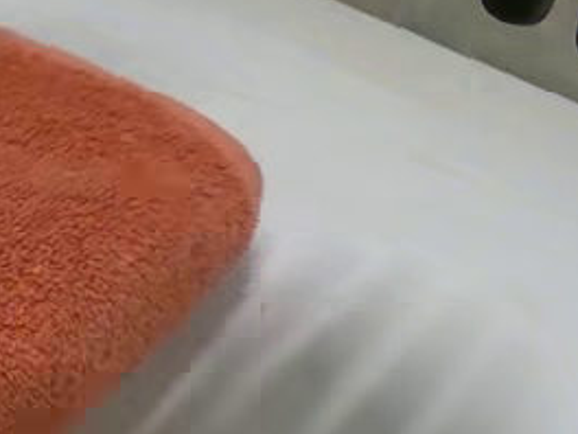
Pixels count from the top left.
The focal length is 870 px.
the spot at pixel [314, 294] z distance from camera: 11.8 in
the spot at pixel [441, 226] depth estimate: 14.9 in
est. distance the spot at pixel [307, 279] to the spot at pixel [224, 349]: 2.3 in
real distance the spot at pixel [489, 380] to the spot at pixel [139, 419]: 4.8 in
